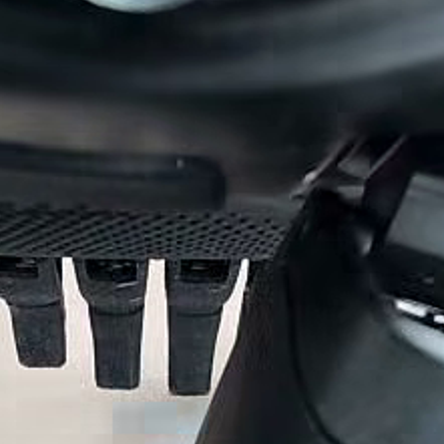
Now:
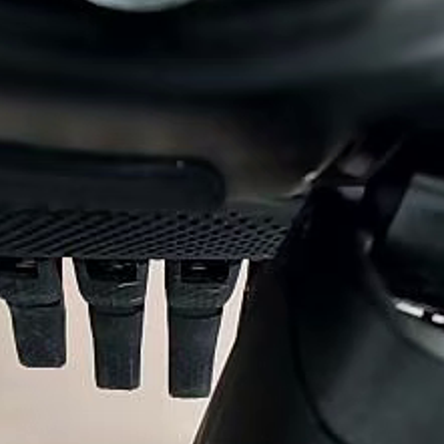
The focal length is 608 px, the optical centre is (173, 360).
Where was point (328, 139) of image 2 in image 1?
on the gripper
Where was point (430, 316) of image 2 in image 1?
on the gripper
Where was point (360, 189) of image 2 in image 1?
on the gripper
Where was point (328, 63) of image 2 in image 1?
on the gripper
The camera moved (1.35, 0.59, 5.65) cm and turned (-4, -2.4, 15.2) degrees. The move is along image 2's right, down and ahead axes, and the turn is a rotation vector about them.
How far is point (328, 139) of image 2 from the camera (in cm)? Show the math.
Same point in image 1: it moves with the camera, so can't triangulate
Depth ≈ 5.3 cm
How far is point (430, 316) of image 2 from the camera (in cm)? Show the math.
Same point in image 1: it moves with the camera, so can't triangulate
Depth ≈ 6.2 cm
